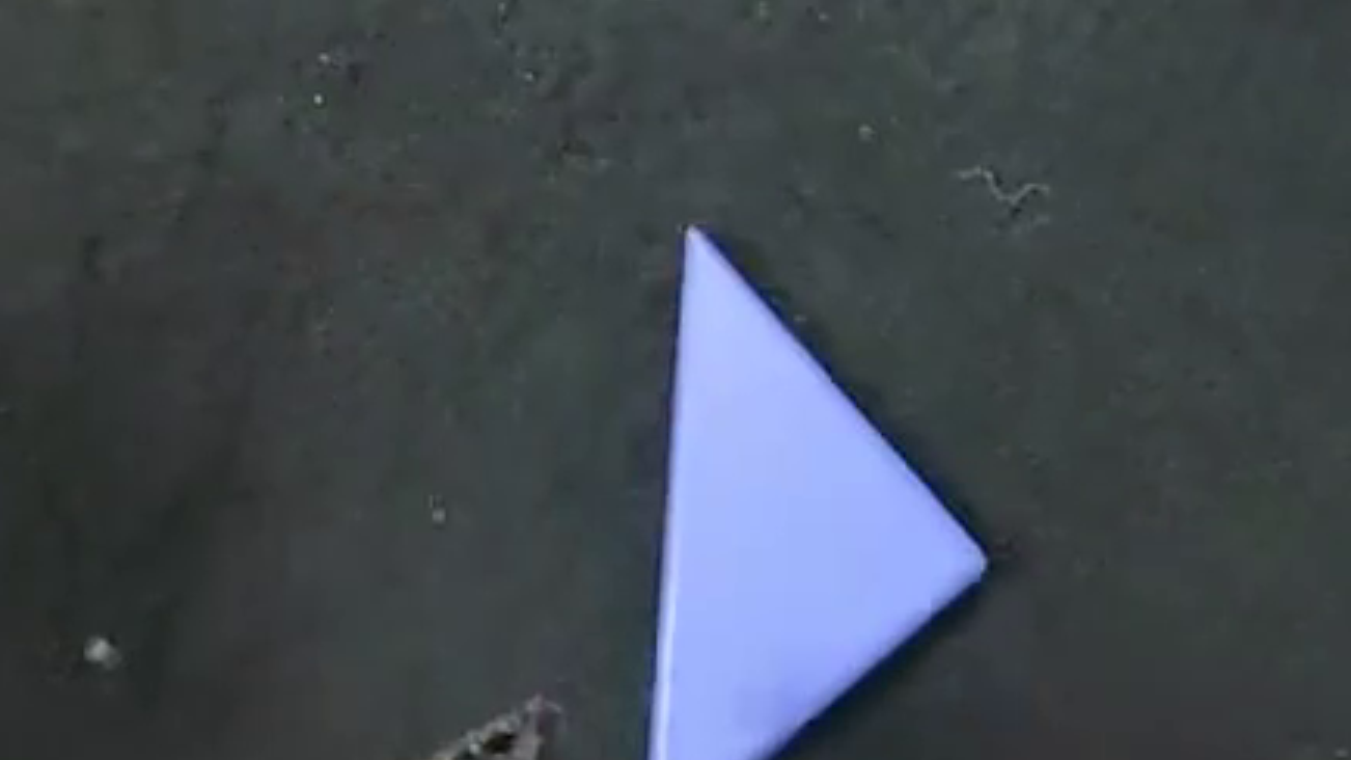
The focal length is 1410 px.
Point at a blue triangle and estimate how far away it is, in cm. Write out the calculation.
Location: (776, 549)
Opposite edges: (663, 542), (983, 564)
Apparent size = sqrt((983 - 663)**2 + (564 - 542)**2) = 321 px
Physical size ~ 3.7 cm
Depth = focal length * physical size / apparent size = 1410 * 3.7 / 321 = 16.3 cm
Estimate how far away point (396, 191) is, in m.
0.169
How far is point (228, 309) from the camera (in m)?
0.170
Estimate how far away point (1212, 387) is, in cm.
16.1
